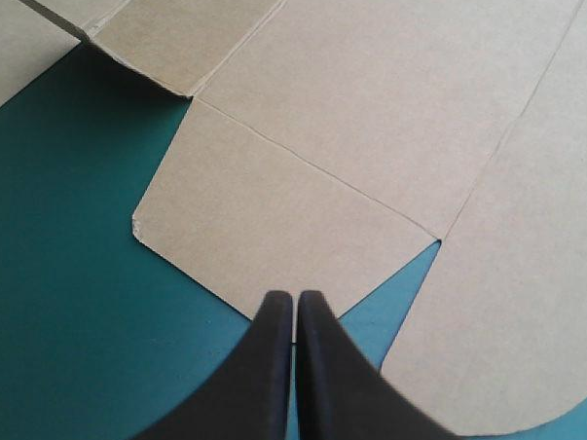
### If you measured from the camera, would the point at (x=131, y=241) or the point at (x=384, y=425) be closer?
the point at (x=384, y=425)

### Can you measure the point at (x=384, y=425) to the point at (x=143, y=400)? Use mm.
about 191 mm

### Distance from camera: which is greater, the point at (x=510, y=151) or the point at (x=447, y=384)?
the point at (x=510, y=151)

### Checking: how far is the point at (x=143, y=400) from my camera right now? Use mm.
about 230 mm

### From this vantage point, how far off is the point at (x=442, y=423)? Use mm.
about 229 mm

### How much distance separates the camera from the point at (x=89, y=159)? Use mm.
about 290 mm

